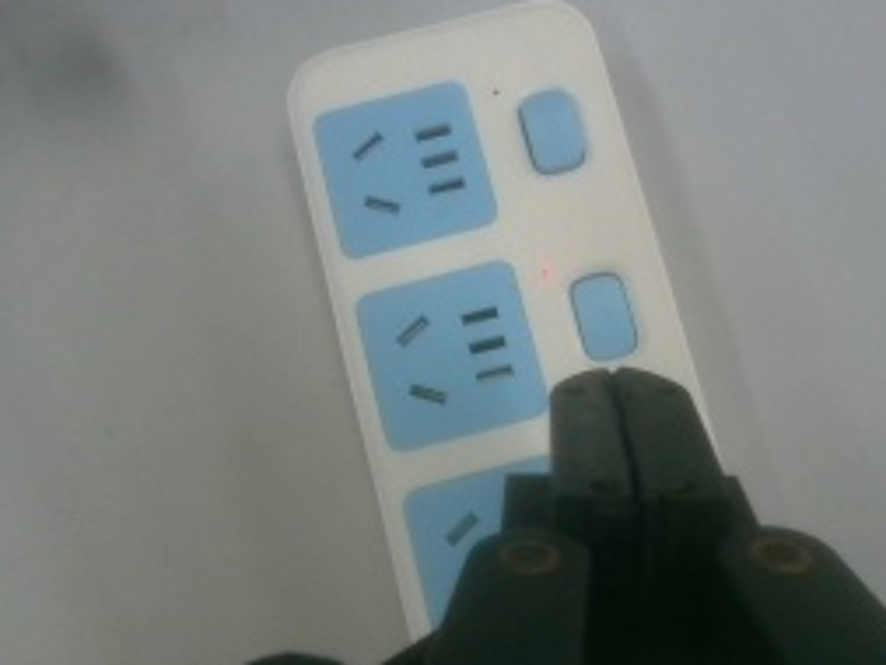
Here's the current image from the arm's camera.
(1) Let's figure out how wide the small blue switch at x=548, y=110 is. Give it in centimeters. Leave out the unit.
Solution: 1.2
(2) what length is the small blue switch at x=548, y=110
Give it in centimeters. Leave out the unit.
Solution: 1.8
(3) distance from camera to the small blue switch at x=548, y=110 in centimeters? Leave out the unit.
Solution: 16.5
